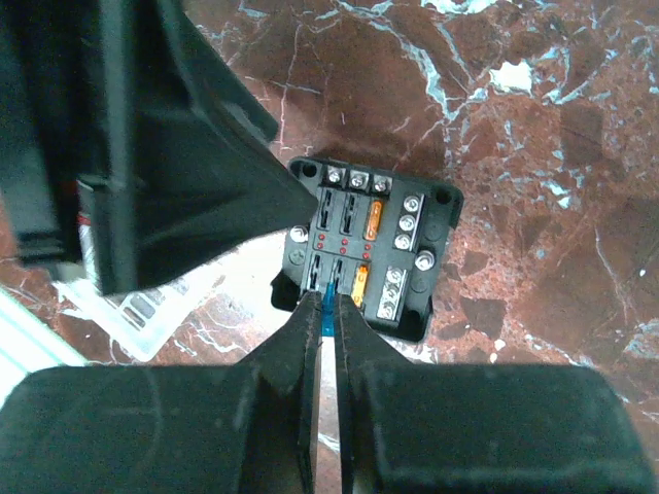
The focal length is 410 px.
i need the depth for the surface at (362,278)
Measure in centimetres. A rough figure will do. Write numbers in words. -> twenty-one centimetres
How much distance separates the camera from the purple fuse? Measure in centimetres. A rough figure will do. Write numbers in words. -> purple fuse not found
If you stretched a string from the surface at (306,119) straight to the surface at (504,28), how long would it be? Measure in centimetres. A rough figure will do. Write numbers in words. -> eleven centimetres
